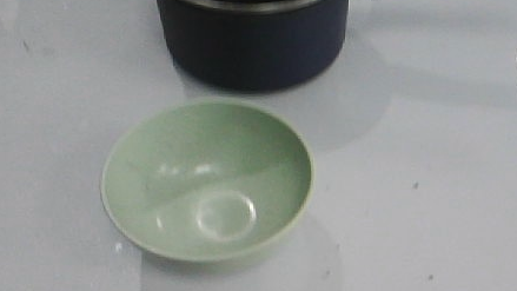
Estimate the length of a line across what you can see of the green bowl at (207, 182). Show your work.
Real size ≈ 13.5 cm
Edge pixels: (101, 181), (311, 181)
Size in the image = 311 − 101 = 210 px
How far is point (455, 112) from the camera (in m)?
0.484
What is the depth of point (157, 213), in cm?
42.2
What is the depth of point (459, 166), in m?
0.452
